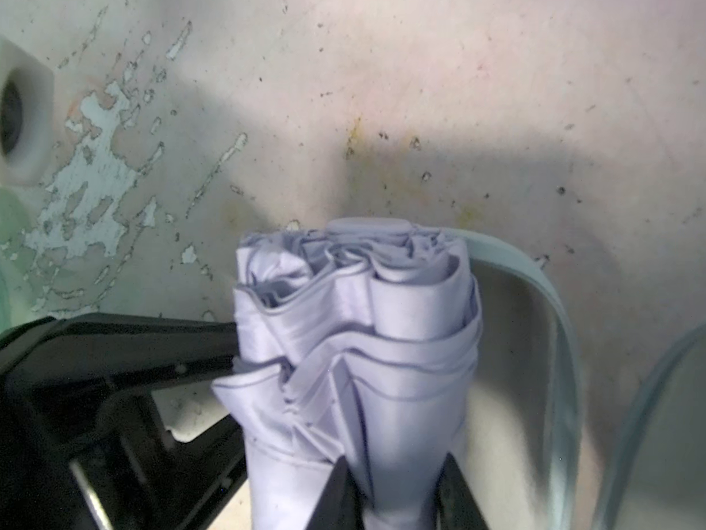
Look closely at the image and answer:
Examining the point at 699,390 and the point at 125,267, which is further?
the point at 125,267

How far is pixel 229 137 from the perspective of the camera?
0.15 meters

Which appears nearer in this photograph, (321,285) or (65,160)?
(321,285)

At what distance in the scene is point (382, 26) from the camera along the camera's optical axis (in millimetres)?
124

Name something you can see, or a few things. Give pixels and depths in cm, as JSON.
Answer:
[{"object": "umbrella", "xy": [368, 338], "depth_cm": 7.6}]

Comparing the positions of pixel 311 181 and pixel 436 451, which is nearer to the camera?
pixel 436 451

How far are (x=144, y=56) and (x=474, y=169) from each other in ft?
0.46

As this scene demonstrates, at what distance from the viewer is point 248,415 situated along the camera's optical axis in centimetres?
9.1

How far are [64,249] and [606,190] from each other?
22.4cm

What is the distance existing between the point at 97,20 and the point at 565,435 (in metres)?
0.23

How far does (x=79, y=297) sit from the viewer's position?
192 mm

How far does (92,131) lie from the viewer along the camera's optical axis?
17.8cm

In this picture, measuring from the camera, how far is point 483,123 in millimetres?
116

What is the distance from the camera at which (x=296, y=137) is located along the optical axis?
0.14 m

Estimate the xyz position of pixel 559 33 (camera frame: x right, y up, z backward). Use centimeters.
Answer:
(6.0, 6.3, -10.5)

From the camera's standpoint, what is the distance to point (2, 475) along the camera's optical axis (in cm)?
9.3

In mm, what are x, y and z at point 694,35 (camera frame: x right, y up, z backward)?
(91, 57, -93)

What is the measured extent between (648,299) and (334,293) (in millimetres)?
91
